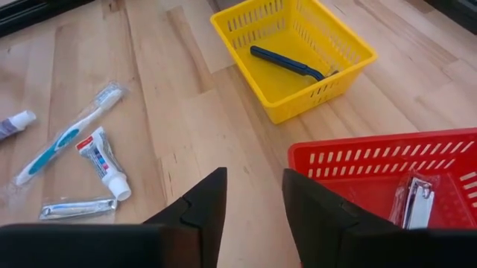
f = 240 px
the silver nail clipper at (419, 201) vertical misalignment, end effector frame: Down: 60 mm.
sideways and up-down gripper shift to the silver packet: Left: 157 mm, then down: 100 mm.
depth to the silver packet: 245 mm.
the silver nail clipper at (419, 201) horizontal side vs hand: Right.
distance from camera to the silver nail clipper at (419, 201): 190 mm.
